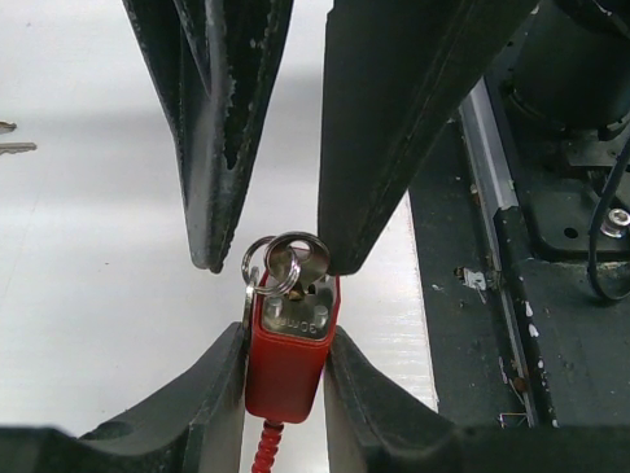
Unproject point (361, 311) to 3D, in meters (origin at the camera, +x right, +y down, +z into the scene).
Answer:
(0.020, 0.033, 0.221)

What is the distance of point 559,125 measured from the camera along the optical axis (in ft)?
0.875

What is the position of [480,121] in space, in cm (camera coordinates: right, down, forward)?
(9.2, -6.4, 29.0)

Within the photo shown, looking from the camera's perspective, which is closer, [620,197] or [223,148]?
[223,148]

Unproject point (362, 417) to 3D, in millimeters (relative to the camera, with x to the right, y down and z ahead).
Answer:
(8, 29, 80)

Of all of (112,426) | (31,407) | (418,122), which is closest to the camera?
(112,426)

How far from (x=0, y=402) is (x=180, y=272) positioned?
0.090 meters

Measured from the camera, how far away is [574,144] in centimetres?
26.1

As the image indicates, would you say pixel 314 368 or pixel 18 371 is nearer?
pixel 314 368

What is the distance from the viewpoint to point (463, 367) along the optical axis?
0.225 meters

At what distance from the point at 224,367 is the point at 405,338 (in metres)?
0.123

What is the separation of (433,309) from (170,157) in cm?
15.8

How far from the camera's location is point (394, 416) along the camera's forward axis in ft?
0.266

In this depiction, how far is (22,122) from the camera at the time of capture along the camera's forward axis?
28.6cm

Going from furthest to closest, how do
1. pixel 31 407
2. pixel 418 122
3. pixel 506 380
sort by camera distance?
pixel 506 380, pixel 31 407, pixel 418 122

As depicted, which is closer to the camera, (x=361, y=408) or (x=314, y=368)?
(x=361, y=408)

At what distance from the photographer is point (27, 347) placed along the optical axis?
0.208 m

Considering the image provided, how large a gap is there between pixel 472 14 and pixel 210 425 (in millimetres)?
77

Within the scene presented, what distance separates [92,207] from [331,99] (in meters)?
0.177

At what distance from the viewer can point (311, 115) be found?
0.958ft

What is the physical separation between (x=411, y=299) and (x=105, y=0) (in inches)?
11.76

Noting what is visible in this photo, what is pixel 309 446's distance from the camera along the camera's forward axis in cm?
18.8

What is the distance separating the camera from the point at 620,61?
0.234 metres
